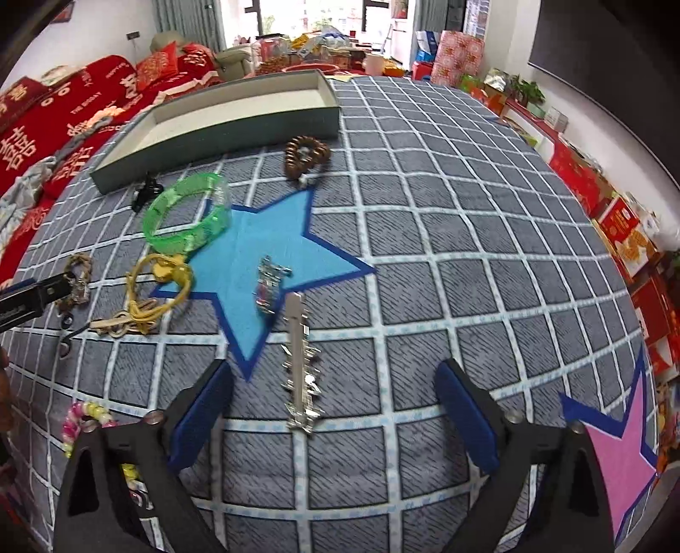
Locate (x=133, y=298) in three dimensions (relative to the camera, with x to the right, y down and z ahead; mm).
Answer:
(-126, 5, 130)

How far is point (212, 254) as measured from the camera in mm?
154

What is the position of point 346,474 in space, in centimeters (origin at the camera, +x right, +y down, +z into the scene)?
(0.6, 7.9, 9.3)

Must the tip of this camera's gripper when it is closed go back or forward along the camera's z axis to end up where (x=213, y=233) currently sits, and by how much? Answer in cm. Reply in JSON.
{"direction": "forward", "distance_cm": 2.9}

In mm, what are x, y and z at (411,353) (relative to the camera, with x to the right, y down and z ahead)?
(38, 30, 121)

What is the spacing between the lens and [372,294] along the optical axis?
0.139m

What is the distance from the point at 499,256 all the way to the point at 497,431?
13.1 centimetres

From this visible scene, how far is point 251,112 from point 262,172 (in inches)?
6.31

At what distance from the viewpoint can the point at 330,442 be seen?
100 millimetres

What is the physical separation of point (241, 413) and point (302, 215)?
0.126 metres

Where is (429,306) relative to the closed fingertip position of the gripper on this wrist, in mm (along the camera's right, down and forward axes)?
(50, -28, 5)

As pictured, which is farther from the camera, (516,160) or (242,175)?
(516,160)

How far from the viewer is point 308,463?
0.095 m

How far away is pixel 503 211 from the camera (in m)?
0.179

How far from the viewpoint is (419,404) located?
0.353 feet

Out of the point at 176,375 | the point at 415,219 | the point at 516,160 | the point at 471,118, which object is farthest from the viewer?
the point at 471,118

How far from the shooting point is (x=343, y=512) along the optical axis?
8.2 cm

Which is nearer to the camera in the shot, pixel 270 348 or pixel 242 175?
pixel 270 348

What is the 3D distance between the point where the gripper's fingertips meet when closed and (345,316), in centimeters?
2.4

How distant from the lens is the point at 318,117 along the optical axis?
0.204m

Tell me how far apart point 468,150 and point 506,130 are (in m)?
0.161

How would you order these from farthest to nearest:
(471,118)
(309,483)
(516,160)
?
(471,118) > (516,160) > (309,483)

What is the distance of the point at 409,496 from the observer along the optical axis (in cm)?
8.5

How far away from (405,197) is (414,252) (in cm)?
5.3

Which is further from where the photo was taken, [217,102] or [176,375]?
[217,102]

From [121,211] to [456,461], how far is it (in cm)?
32.1

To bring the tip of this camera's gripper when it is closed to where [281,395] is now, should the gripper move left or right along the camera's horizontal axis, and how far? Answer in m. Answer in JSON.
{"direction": "left", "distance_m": 0.025}
